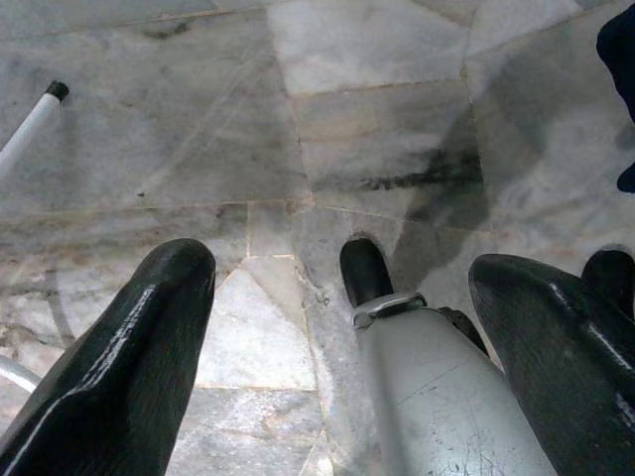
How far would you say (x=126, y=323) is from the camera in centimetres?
6.4

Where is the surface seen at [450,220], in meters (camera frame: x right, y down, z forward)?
(0.203, -0.026, 0.635)

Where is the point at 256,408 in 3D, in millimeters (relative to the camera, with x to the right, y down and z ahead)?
(-110, 289, 680)

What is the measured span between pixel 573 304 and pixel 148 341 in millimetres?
71

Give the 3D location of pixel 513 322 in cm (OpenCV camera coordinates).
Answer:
(4.0, 1.8, 8.4)

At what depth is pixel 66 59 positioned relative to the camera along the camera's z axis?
0.675m

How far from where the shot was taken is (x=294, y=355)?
2.182 ft

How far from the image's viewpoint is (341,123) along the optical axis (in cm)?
63.9

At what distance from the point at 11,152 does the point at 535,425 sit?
0.727 metres

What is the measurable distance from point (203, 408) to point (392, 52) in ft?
2.178

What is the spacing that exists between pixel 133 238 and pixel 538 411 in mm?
710

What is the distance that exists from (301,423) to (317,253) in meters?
0.286

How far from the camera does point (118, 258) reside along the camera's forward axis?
691 mm

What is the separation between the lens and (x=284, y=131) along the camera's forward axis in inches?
25.49

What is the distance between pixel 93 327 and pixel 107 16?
30.55 inches

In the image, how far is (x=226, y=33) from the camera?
2.113 ft

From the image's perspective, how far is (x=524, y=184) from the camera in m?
0.623

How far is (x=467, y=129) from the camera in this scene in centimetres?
62.6
